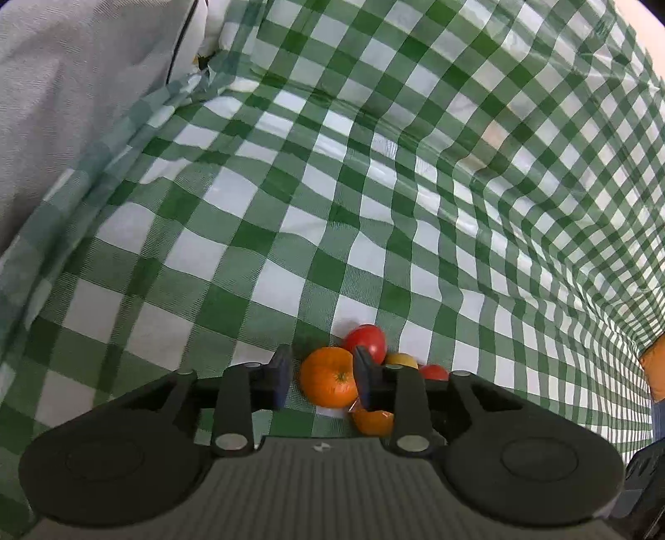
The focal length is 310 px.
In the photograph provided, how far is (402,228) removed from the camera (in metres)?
0.292

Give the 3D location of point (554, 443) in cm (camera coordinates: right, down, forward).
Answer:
(5.2, 3.8, 4.8)

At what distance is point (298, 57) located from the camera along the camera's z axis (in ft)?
0.948

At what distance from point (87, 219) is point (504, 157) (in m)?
0.468

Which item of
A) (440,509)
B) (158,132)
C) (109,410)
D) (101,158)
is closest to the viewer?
(440,509)

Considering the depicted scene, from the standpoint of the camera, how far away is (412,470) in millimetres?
51

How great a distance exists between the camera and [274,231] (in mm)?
223

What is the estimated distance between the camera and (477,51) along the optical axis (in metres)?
0.254

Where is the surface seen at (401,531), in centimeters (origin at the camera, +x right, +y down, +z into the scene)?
(1.3, 4.1, 3.6)

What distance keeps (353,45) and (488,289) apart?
31.8 cm

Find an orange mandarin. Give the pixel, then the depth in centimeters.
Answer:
(329, 375), 17.2 centimeters

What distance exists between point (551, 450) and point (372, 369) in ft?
0.235

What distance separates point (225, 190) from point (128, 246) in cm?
8.5

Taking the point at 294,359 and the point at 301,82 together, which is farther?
the point at 301,82

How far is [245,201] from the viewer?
0.222 m

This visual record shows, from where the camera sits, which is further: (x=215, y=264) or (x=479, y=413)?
(x=215, y=264)

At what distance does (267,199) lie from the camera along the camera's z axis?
0.764ft

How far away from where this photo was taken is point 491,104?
303 mm

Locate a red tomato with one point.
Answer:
(368, 340)
